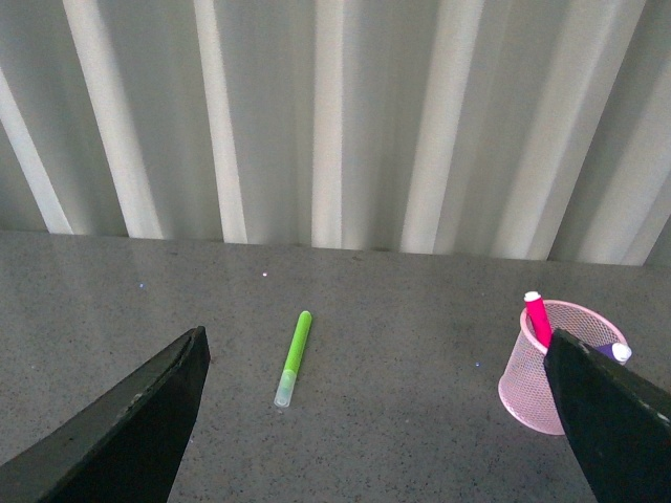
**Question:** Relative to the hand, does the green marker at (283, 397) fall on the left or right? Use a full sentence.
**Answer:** Relative to the gripper, the green marker at (283, 397) is on the left.

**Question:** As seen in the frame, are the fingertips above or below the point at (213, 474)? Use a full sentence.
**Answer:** In the frame, the fingertips are above the point at (213, 474).

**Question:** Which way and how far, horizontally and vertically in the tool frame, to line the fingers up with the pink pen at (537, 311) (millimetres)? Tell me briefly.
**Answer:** Go 162 mm to the right and 146 mm down.

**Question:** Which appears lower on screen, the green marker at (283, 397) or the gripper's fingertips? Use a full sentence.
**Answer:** In the picture, the green marker at (283, 397) appears lower than the gripper's fingertips.

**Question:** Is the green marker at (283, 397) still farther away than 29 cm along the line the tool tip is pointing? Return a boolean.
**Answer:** false

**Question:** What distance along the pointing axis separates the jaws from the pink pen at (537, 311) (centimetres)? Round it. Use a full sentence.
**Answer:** Depth-wise, along the approach, the pink pen at (537, 311) lies in front of the fingers by 20 cm.

